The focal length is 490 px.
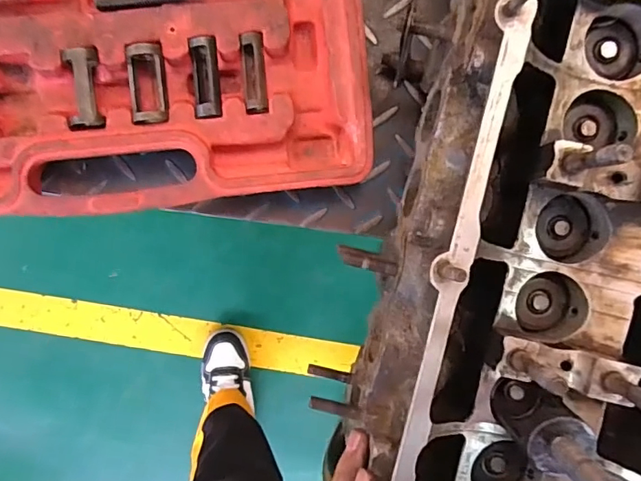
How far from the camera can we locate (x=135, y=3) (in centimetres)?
31.1

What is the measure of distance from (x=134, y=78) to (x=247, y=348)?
0.80m

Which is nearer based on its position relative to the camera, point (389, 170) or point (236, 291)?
point (389, 170)

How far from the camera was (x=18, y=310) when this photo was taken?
3.305ft

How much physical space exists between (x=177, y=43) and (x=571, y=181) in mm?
242

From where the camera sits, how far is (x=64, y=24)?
11.95 inches

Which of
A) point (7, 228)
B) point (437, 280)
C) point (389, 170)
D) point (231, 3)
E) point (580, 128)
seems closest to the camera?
point (437, 280)

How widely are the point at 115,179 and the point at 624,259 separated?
1.027ft

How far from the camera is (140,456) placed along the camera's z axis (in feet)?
3.67

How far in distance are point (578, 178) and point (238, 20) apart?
21.8cm

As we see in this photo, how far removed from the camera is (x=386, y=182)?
358 mm

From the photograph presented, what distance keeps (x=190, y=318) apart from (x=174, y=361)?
108 mm

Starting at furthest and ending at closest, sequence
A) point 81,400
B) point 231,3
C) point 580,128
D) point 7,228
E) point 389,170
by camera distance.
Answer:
point 81,400 → point 7,228 → point 389,170 → point 231,3 → point 580,128

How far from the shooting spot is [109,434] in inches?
42.86

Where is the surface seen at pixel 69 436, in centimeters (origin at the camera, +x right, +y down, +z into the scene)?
(-57.2, 44.8, 108.2)

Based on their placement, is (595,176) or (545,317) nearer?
(595,176)

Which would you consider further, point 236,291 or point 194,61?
point 236,291

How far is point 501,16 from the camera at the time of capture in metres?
0.22

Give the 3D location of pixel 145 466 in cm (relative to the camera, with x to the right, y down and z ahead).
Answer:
(-41.2, 53.4, 113.2)

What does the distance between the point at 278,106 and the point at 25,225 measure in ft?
2.88

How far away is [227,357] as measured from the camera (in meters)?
1.00

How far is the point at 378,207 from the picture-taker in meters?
0.36

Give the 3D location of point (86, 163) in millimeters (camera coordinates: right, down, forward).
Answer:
(-169, -55, 343)
